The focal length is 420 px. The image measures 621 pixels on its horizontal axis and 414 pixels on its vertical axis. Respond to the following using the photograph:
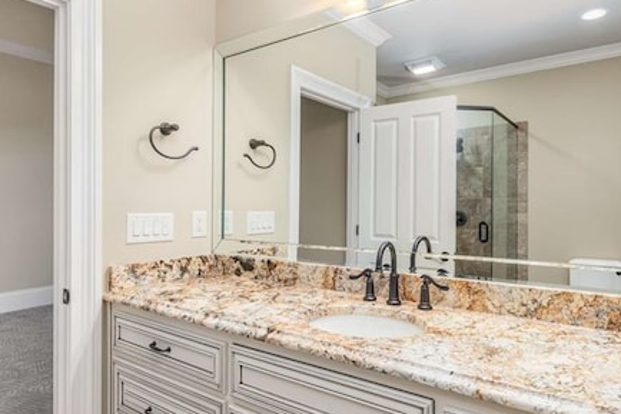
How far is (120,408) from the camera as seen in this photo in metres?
1.62

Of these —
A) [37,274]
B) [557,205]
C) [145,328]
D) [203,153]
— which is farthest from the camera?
[37,274]

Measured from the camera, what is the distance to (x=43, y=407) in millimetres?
2596

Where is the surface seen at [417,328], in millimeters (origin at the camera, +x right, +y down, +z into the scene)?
(331, 375, 1295)

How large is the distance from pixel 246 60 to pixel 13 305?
173 inches

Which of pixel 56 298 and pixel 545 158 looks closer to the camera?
pixel 545 158

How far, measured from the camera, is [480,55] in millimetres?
1426

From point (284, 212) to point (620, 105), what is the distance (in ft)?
4.43

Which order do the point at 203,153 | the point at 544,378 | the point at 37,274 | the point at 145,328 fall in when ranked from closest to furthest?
the point at 544,378
the point at 145,328
the point at 203,153
the point at 37,274

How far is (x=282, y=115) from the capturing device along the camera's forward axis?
203 cm

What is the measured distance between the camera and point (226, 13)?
2.08 metres

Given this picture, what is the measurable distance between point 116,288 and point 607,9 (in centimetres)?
193

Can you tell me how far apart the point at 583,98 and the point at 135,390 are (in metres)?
1.77

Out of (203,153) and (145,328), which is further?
(203,153)

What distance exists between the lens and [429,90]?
156 cm

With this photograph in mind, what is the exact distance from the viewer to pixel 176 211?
1960 millimetres

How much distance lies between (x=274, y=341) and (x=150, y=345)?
60 cm

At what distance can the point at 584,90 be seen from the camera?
1.22 m

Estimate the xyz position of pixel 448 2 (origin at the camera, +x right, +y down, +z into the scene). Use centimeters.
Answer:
(49, -73, 148)

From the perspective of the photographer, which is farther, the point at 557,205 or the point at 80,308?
the point at 80,308

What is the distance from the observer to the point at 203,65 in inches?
81.8

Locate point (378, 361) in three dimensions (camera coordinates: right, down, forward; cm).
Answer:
(15, 33, 91)

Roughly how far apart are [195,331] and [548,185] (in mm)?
1184
